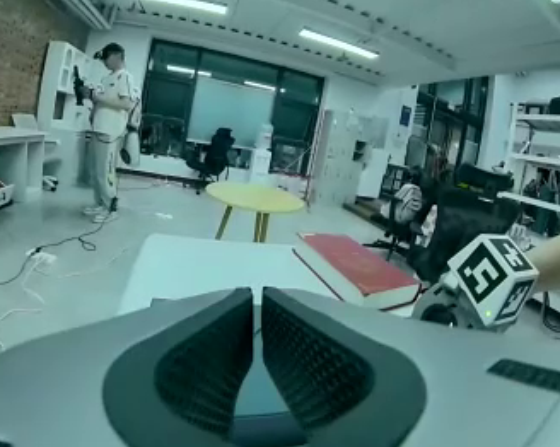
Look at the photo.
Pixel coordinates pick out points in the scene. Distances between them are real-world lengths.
(1) How far does pixel (335, 65) sit from pixel (494, 140)? Roughly is fine.
Solution: 5.4 meters
(2) At what distance from the camera does pixel (335, 65) appear? Roughly is fine.
Solution: 4.4 meters
(3) Need depth of pixel (106, 23) from the camera. Roughly is fine.
Solution: 2.8 meters
(4) Need to know if pixel (424, 60) is further from the camera than pixel (125, 86). (yes/no)
Solution: Yes
(5) How much distance lies between pixel (46, 296) and pixel (424, 60), point to point? Roughly is fine.
Solution: 5.4 meters
(6) Tell me how far into the scene pixel (494, 140) sits, measured from the camera. Roughly is fine.
Solution: 6.0 meters
(7) Along the viewing direction, how far away is pixel (46, 296)? Roughly is fine.
Solution: 1.3 meters
(8) What's the distance to pixel (29, 46) from the camera position? Roughly is fine.
Solution: 1.8 meters
